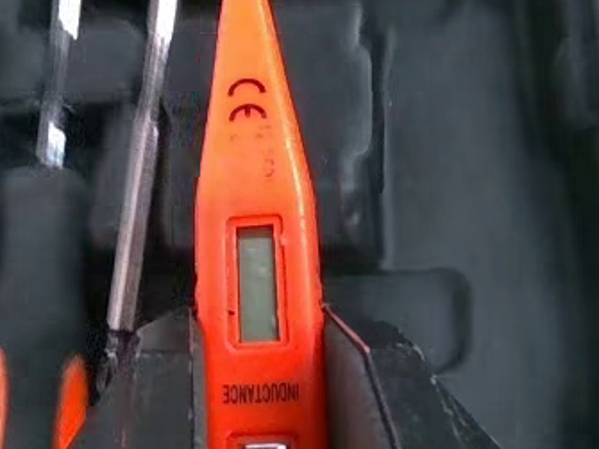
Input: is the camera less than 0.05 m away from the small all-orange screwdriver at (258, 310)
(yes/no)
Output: no
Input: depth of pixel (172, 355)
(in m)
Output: 0.079 m
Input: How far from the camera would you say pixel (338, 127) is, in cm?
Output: 13.2 cm
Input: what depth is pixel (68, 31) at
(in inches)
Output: 5.9 in
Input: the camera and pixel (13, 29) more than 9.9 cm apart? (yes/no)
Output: yes
